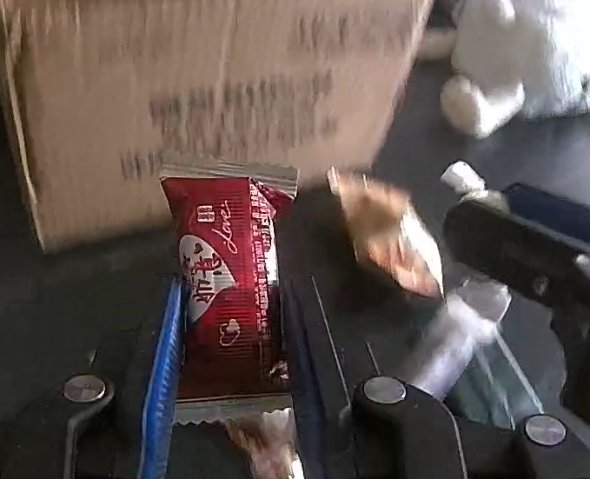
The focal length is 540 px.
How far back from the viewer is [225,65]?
0.239 meters

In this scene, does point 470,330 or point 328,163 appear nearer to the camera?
point 470,330

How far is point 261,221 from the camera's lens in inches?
4.97

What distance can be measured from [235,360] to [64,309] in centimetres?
18.1

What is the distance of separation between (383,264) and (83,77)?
17.7cm

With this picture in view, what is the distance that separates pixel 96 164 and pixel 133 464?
0.205m

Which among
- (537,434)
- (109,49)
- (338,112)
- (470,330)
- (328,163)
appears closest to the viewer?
(537,434)

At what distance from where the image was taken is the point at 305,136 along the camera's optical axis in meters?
0.312

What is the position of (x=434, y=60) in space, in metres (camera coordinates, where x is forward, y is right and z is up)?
(0.508, 0.145, 0.176)

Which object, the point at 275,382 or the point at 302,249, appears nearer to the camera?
the point at 275,382

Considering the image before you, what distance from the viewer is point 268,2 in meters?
0.221

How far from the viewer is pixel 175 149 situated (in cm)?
26.7

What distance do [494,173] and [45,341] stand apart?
34.4 centimetres

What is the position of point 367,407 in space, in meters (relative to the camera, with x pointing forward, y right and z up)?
(0.080, 0.012, -0.026)

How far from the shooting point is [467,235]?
14.3 centimetres

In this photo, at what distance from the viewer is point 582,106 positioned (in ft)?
1.597

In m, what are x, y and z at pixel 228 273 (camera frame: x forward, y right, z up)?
(0.119, -0.015, -0.008)

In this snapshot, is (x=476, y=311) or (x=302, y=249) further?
(x=302, y=249)

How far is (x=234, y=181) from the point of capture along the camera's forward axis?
128 mm

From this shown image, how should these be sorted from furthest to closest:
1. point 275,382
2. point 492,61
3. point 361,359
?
point 492,61
point 275,382
point 361,359

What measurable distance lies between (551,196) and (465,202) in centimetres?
3.3

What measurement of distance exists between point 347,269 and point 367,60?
0.122 metres

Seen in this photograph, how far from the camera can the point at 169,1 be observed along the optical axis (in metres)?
0.197
